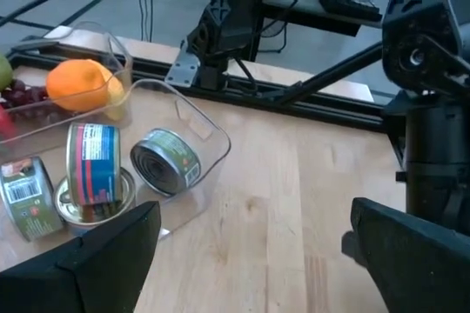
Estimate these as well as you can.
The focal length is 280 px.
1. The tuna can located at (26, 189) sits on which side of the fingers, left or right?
Confirmed: left.
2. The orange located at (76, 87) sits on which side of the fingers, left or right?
Confirmed: left.
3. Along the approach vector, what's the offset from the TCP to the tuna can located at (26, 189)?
About 5.4 inches, forward only.
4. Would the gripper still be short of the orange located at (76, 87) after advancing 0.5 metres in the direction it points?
No.
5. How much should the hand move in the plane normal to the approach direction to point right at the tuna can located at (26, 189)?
Move 7.9 inches left and 2.4 inches down.
